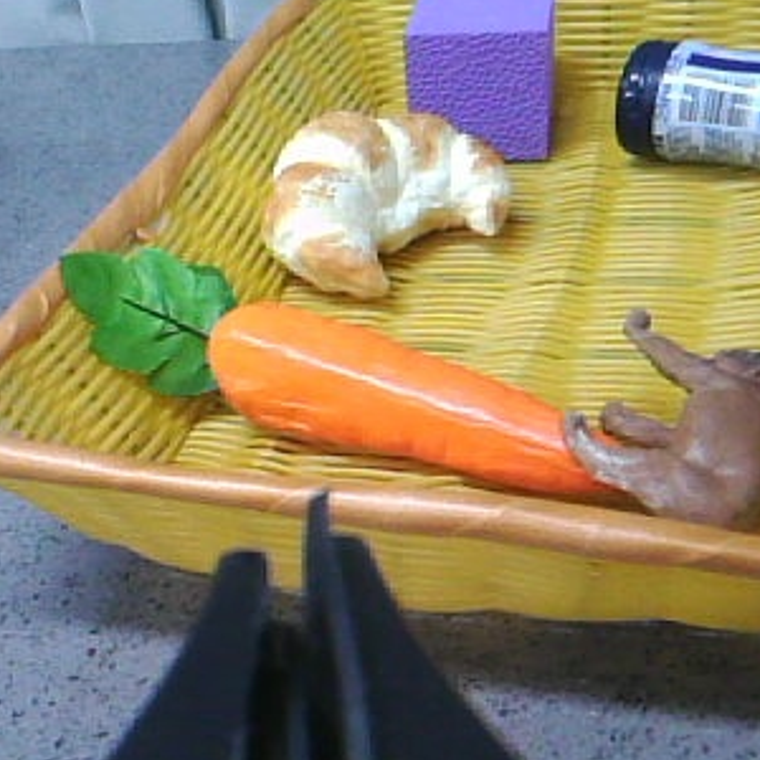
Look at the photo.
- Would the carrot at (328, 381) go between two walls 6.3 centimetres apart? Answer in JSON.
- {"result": true}
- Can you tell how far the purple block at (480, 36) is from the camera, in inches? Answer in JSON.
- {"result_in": 20.1}
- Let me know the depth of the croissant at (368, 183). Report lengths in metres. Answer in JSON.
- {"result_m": 0.472}
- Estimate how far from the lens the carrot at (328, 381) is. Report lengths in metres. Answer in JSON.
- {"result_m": 0.376}
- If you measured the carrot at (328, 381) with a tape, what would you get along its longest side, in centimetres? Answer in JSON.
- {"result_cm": 11.5}
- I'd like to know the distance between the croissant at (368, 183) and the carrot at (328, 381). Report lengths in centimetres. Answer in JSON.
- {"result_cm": 12.0}
